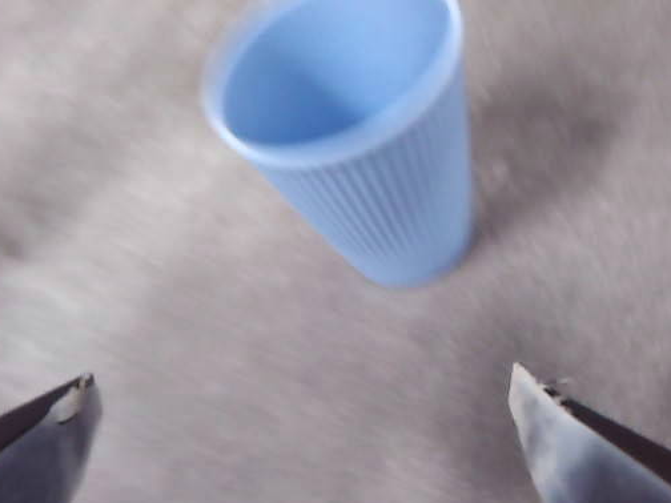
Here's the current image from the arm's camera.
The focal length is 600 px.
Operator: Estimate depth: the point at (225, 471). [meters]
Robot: It's about 0.241 meters away.
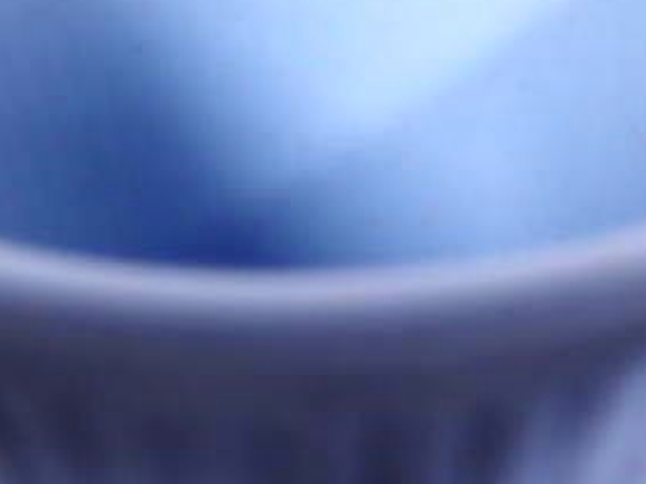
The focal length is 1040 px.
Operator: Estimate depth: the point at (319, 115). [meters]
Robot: It's about 0.118 meters away.
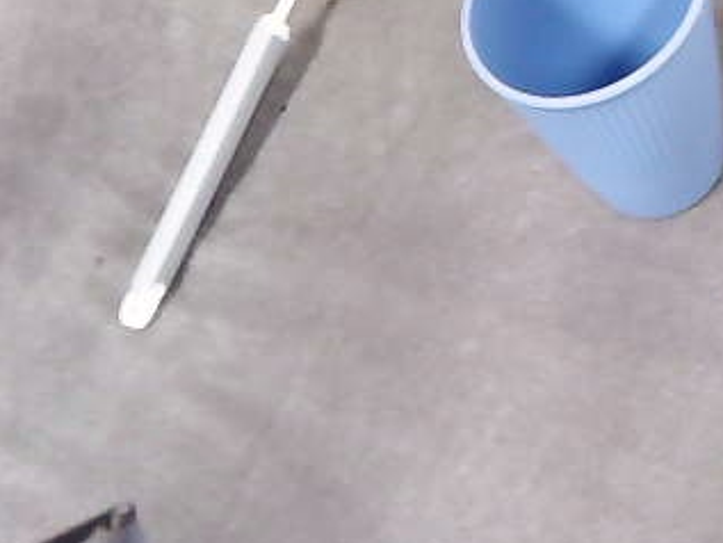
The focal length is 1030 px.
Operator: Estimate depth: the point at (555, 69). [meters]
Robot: It's about 0.397 meters away.
